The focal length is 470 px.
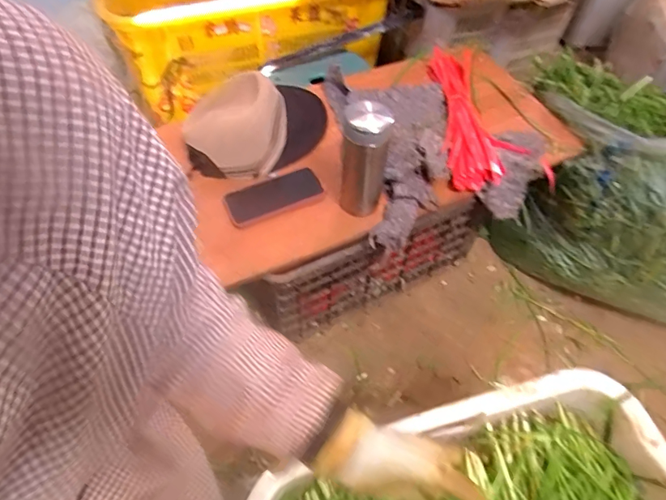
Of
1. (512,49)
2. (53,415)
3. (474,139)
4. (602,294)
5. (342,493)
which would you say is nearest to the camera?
(53,415)

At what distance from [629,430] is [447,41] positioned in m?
0.97

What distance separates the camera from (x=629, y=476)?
54.3cm

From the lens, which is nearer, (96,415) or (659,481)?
(96,415)

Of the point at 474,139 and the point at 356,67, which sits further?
the point at 356,67

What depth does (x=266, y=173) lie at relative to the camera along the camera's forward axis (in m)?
0.83

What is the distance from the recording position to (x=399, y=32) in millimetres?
1187

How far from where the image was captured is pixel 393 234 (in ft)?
2.53

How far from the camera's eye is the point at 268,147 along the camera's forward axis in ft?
2.67

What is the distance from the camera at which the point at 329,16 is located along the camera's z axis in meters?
1.09

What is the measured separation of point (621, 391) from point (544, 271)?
0.51 meters

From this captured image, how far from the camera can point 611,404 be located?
22.04 inches

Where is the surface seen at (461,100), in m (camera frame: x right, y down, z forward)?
(0.255, -0.297, 0.932)

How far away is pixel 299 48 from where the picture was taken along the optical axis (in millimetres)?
1109

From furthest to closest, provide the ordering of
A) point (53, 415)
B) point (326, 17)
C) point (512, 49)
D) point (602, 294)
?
1. point (512, 49)
2. point (326, 17)
3. point (602, 294)
4. point (53, 415)

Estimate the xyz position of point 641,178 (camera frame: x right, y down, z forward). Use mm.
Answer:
(560, -129, 851)

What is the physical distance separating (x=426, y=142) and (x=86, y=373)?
0.71 meters

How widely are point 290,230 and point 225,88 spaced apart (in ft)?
0.87

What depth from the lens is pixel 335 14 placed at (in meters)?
1.09

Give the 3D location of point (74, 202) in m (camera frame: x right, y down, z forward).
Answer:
(-0.112, -0.021, 0.205)

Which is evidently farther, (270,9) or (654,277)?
(270,9)

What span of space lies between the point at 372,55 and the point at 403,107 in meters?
0.30

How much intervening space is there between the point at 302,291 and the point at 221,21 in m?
0.64
